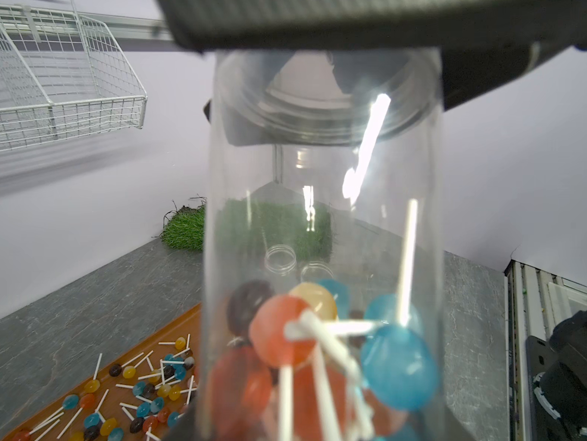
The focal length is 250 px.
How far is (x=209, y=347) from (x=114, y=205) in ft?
1.937

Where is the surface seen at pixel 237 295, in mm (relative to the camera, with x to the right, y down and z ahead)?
(-16, 20, 76)

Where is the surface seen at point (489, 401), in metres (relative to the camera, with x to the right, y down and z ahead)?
(0.053, 0.046, 0.065)

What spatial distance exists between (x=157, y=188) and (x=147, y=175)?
0.111 ft

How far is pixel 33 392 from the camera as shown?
349mm

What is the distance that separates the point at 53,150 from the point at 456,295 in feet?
2.529

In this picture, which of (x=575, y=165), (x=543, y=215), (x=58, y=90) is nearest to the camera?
(x=58, y=90)

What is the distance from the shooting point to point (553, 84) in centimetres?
42.2

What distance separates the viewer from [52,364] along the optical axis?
377 millimetres

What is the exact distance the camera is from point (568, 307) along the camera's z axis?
1.538 ft

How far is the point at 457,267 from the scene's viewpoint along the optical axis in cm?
54.8

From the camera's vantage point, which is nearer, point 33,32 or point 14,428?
point 14,428

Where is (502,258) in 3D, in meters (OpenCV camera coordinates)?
(0.513, 0.088, 0.584)

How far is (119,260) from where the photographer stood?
547mm

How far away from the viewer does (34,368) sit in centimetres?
37.4

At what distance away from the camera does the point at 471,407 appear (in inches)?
2.84

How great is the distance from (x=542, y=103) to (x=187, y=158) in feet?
2.486

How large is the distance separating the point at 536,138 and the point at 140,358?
2.561 ft

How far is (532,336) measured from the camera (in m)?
0.404

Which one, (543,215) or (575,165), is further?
(543,215)

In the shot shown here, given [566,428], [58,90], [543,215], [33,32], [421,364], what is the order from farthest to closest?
[543,215] > [58,90] > [33,32] > [566,428] > [421,364]

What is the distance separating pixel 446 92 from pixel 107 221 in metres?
0.628

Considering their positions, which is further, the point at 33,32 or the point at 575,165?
the point at 575,165
